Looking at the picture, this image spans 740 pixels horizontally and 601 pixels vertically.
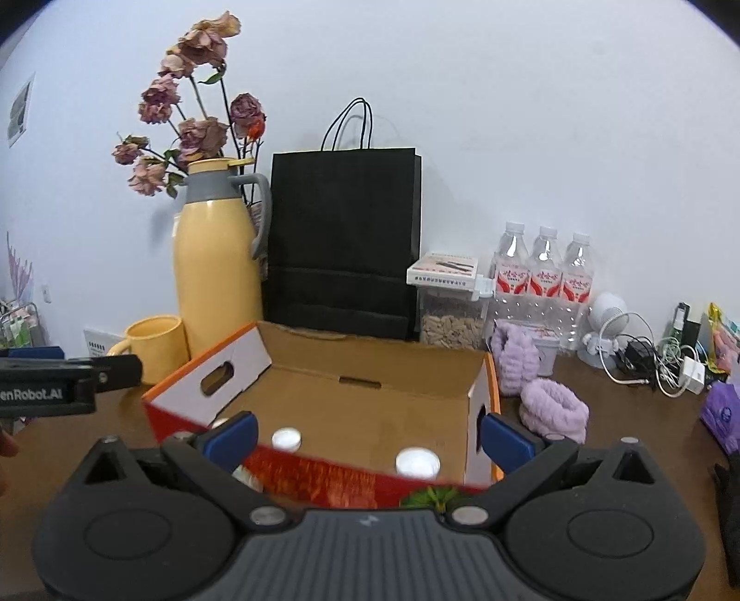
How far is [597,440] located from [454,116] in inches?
22.03

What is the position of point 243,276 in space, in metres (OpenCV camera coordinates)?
(-0.188, -0.083, 0.476)

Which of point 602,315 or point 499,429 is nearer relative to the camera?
point 499,429

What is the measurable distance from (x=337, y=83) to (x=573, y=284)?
57.0 cm

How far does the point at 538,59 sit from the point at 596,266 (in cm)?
40.9

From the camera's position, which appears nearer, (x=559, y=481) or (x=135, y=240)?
(x=559, y=481)

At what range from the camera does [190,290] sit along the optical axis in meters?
0.453

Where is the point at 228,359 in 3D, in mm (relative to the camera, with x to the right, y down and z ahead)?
(-183, 33, 414)

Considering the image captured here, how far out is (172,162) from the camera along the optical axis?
0.520 meters

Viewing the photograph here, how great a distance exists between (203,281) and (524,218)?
539 mm

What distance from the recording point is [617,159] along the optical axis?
451mm

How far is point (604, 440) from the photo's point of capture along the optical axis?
1.131ft

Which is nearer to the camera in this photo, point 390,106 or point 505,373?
point 505,373

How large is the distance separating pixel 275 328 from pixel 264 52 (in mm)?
603

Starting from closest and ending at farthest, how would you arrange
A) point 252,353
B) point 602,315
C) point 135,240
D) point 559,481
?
point 559,481, point 252,353, point 602,315, point 135,240

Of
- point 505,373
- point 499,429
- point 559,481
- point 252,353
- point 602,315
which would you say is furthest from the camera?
point 602,315

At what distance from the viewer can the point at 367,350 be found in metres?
0.450

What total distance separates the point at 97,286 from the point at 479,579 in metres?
1.303

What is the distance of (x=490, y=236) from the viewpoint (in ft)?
1.895

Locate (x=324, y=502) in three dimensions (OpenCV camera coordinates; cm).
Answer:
(-3.8, 13.9, 25.8)

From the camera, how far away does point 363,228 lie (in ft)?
1.700

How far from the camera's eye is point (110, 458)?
67 mm

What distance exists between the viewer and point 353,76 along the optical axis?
1.701 ft
